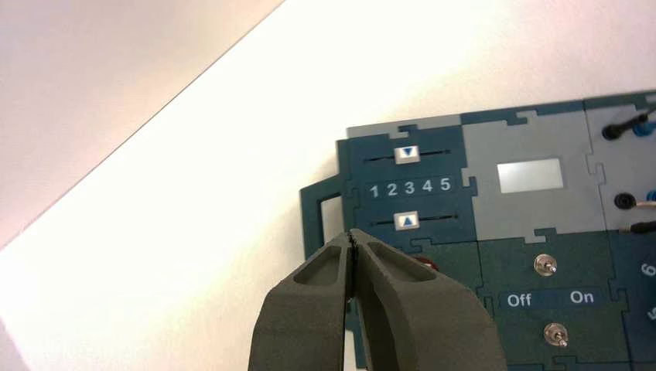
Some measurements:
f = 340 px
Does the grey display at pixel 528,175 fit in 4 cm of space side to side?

Yes.

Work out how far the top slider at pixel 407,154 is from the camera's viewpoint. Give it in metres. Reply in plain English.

In camera coordinates, the top slider at pixel 407,154 has a depth of 0.286 m.

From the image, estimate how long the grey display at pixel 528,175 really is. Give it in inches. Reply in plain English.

At its longest, the grey display at pixel 528,175 measures roughly 1.9 in.

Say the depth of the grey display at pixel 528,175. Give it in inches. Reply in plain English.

From the lens, the grey display at pixel 528,175 is about 10.9 in away.

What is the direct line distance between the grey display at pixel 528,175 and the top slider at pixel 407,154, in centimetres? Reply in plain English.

The distance from the grey display at pixel 528,175 to the top slider at pixel 407,154 is 10.1 cm.

